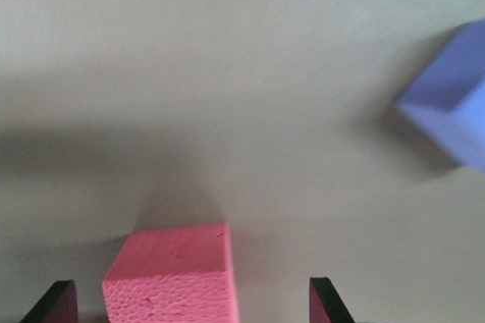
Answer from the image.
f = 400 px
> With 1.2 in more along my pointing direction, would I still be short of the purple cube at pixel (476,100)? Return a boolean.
false
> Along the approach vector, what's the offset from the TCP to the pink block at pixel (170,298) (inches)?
0.9 in
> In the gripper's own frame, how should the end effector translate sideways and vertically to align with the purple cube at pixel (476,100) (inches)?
4.9 in to the right, 3.0 in up
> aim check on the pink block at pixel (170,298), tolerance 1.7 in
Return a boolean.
true
